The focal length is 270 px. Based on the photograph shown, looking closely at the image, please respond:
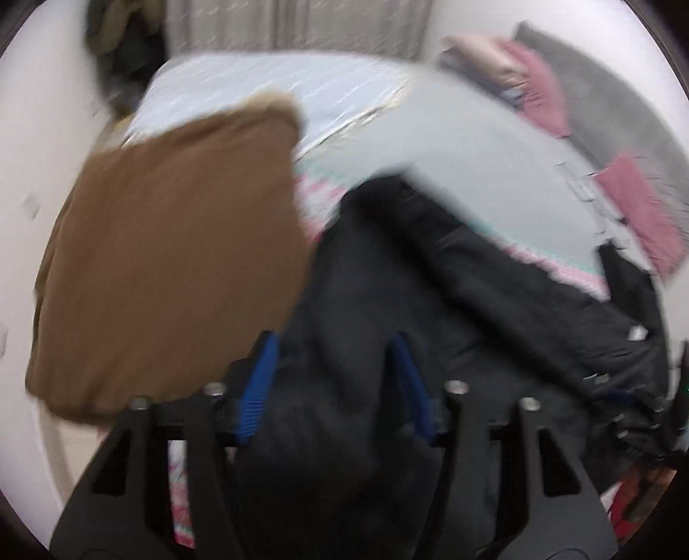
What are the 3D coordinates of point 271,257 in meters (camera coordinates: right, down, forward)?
(-0.042, -0.010, 0.176)

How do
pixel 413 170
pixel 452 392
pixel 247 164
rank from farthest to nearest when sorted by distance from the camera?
pixel 413 170 → pixel 247 164 → pixel 452 392

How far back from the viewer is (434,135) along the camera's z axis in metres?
0.518

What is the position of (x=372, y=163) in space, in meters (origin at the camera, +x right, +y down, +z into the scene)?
(0.062, -0.178, 0.407)

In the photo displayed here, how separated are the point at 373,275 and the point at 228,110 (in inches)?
10.68

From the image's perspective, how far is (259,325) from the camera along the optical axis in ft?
0.499

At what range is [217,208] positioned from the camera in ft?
0.622

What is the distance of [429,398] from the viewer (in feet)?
0.232

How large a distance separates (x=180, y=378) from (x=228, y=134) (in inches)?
9.62

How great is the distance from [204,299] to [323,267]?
0.255 ft

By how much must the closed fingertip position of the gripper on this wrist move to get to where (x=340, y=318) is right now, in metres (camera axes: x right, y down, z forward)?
(0.004, -0.009, 0.014)

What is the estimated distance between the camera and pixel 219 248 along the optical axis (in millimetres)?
170

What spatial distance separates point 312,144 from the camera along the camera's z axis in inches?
16.28

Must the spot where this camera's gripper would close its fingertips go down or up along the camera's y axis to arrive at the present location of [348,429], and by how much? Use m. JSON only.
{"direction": "down", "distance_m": 0.045}

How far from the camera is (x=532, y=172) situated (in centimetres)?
55.3

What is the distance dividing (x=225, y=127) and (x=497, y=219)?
42.8cm

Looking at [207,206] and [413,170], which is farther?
[413,170]

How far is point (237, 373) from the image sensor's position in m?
0.083

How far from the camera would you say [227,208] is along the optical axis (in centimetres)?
19.1

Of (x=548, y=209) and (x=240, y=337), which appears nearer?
(x=240, y=337)

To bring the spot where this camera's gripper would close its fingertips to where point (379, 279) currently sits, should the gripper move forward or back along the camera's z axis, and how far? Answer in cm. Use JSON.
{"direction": "forward", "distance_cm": 3.2}

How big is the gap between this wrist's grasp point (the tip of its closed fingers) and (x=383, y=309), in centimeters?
3.9

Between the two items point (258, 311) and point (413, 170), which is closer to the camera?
point (258, 311)

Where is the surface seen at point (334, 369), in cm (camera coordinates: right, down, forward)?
(0.0, 5.0, 13.0)

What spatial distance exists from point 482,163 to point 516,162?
0.181 meters

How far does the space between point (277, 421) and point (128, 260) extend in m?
0.151

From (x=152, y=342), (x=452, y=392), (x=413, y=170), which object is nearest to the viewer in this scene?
(x=452, y=392)
